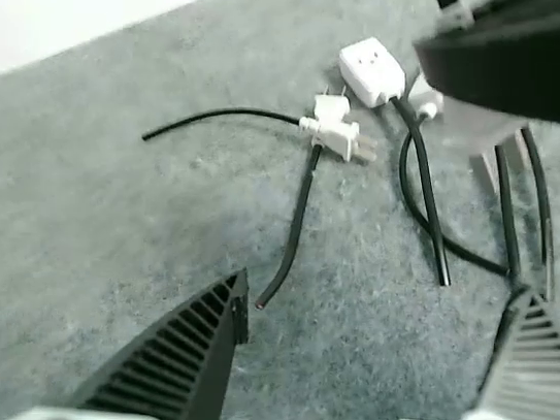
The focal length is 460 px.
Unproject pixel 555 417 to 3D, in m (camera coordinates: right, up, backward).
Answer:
(0.044, -0.033, -0.076)

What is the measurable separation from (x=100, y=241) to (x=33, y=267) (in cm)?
4.4

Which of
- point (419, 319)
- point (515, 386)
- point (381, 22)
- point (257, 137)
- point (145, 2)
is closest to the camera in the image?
point (515, 386)

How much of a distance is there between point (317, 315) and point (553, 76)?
0.576ft

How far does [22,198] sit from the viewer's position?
12.61 inches

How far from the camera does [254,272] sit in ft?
0.84

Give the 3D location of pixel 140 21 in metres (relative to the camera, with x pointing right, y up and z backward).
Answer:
(-0.122, 0.165, -0.408)

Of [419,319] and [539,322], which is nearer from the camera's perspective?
[539,322]

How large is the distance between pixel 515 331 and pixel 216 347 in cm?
6.2

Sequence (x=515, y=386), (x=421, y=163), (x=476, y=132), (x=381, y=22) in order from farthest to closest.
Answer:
(x=381, y=22)
(x=421, y=163)
(x=476, y=132)
(x=515, y=386)

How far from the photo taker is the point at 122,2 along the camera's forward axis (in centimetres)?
43.4

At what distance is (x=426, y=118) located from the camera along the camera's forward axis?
288 mm

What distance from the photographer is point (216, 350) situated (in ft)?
0.33

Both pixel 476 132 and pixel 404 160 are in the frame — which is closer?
pixel 476 132

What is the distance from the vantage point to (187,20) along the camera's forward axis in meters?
0.39

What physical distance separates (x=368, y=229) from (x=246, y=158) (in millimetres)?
93

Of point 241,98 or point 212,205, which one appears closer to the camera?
point 212,205

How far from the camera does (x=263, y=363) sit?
0.755ft

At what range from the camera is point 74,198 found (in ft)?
1.02

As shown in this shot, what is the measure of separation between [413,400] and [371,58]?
205 mm

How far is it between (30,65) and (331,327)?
0.35 m

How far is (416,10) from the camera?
34.2 cm

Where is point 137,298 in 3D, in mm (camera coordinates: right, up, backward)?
(-81, -50, -262)
